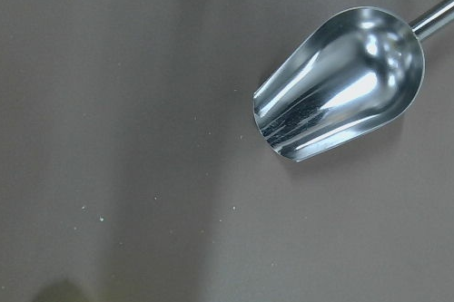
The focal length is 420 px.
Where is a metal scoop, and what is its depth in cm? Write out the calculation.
Position in the image: (354, 75)
Endpoints: (354, 8), (421, 84)
Size in the image = √((421 − 354)² + (84 − 8)²) = 101 px
Actual size ≈ 8.2 cm
Distance from the camera = focal length × actual size / size in the image = 420 × 8.2 / 101 = 34.1 cm
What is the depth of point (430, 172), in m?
0.38
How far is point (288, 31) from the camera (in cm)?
37.8
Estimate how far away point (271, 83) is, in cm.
35.6
